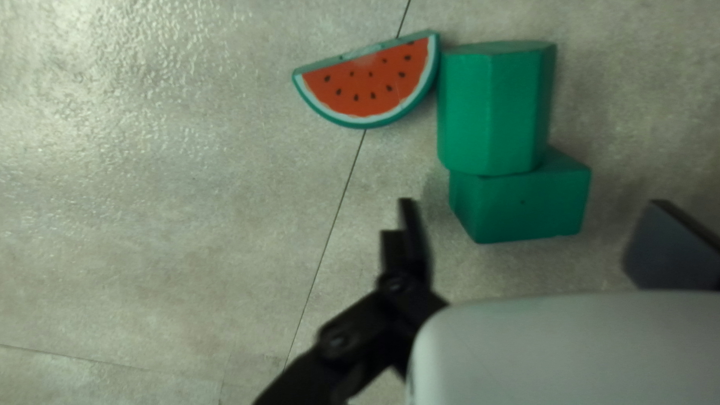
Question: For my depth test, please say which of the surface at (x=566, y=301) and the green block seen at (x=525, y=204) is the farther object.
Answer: Farther: the green block seen at (x=525, y=204)

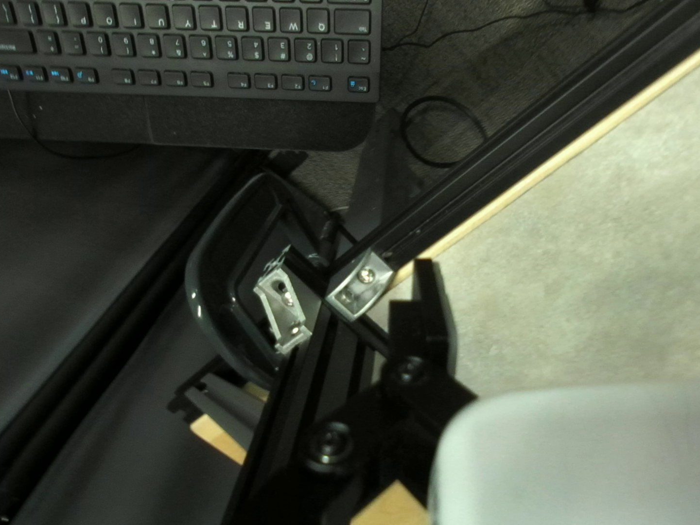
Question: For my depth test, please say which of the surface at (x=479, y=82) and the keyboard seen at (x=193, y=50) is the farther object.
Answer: Farther: the surface at (x=479, y=82)

